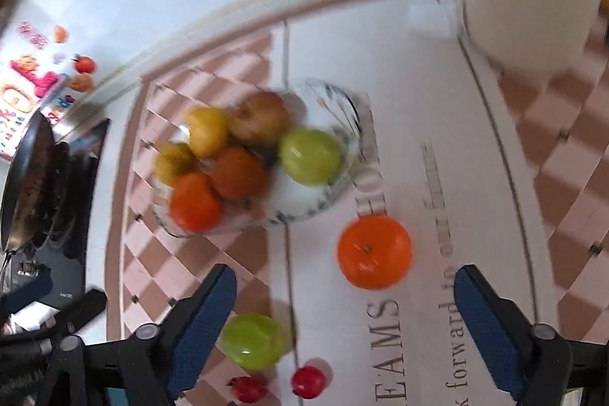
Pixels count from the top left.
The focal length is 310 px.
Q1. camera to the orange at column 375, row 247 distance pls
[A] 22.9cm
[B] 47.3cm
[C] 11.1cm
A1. [A]

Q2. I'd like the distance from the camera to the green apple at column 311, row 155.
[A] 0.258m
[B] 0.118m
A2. [A]

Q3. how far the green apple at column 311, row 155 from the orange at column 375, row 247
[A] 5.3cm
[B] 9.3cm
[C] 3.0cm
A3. [B]

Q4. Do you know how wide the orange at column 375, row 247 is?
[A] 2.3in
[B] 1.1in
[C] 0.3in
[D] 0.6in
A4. [A]

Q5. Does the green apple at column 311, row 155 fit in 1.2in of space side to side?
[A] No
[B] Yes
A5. [A]

